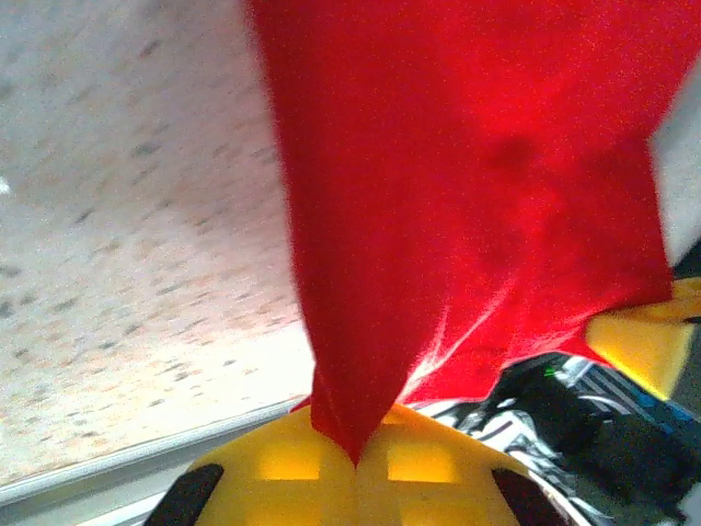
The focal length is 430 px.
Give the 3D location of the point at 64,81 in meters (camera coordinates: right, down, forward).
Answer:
(-0.051, -0.032, 0.075)

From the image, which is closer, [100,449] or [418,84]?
[418,84]

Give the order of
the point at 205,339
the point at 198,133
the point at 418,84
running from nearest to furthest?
the point at 198,133 → the point at 418,84 → the point at 205,339

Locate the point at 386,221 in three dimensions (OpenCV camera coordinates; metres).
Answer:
(0.011, -0.013, 0.134)

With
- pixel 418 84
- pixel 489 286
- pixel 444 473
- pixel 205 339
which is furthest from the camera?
pixel 489 286

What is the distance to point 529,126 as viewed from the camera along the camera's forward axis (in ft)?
0.50

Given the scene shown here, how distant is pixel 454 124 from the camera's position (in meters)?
0.13

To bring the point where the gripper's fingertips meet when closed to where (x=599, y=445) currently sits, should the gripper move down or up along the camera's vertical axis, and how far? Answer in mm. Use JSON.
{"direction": "down", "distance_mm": 121}

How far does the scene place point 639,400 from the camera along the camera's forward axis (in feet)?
2.02

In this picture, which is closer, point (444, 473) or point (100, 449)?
point (444, 473)

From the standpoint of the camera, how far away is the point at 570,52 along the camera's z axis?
0.14 metres

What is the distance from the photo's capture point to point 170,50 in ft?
0.27

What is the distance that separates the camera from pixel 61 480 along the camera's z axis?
13.9 cm

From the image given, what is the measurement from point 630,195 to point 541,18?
0.393ft

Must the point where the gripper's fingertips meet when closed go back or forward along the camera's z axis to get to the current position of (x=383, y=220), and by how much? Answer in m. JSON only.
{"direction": "forward", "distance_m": 0.040}

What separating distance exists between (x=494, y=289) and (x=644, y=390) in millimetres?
592

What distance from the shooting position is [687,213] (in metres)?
0.42

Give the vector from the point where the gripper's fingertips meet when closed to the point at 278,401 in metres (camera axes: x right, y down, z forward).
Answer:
(-0.033, 0.027, 0.095)

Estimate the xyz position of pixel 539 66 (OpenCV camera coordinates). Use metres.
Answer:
(0.061, -0.063, 0.136)

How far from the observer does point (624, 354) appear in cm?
18.6

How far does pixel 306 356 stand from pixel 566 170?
137 mm

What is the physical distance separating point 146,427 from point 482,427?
1.142ft

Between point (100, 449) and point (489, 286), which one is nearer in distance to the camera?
point (100, 449)

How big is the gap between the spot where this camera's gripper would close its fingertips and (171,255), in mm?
62

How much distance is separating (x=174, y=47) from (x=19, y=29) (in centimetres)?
2.4

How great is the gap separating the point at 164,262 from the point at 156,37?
5.4 cm

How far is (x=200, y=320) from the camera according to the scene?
13.0cm
